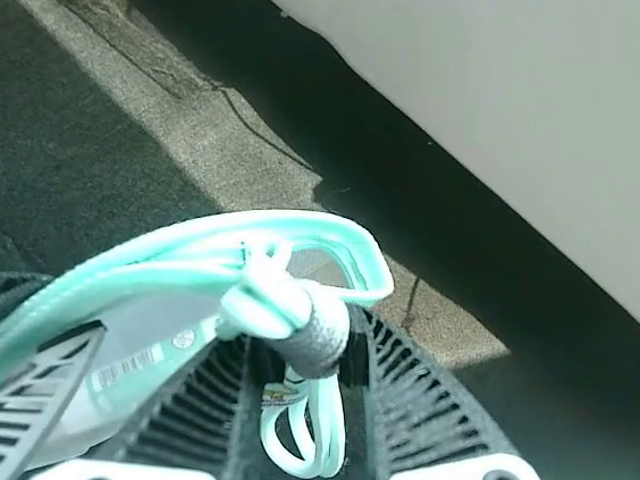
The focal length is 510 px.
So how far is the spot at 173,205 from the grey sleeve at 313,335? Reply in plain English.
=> It's about 27.8 centimetres.
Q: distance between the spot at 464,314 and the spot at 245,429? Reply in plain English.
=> Roughly 31.1 centimetres.
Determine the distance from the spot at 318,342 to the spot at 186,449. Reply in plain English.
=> I'd say 3.7 centimetres.
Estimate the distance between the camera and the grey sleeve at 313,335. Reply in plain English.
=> 11.3 centimetres, roughly.
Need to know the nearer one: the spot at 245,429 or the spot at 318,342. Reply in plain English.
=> The spot at 245,429 is nearer.
